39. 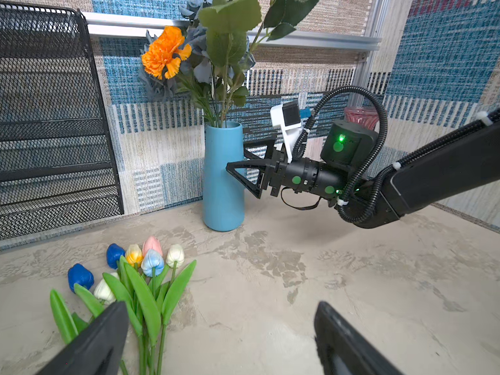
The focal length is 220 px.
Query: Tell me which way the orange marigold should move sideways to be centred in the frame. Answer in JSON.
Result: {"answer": "right"}
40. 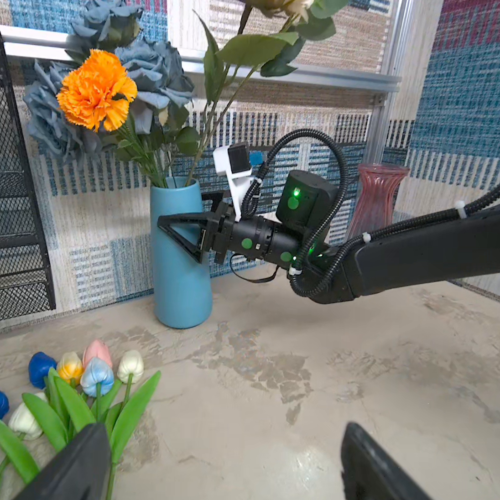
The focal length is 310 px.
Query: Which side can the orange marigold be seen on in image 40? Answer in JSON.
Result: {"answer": "left"}
